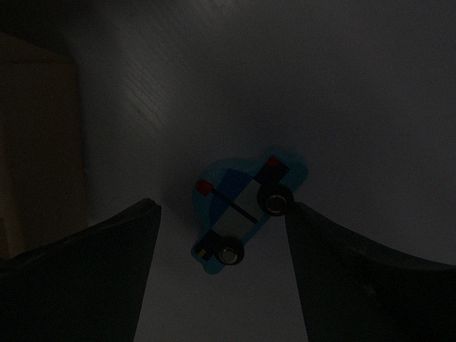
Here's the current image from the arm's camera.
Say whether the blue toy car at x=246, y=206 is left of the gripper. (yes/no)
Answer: no
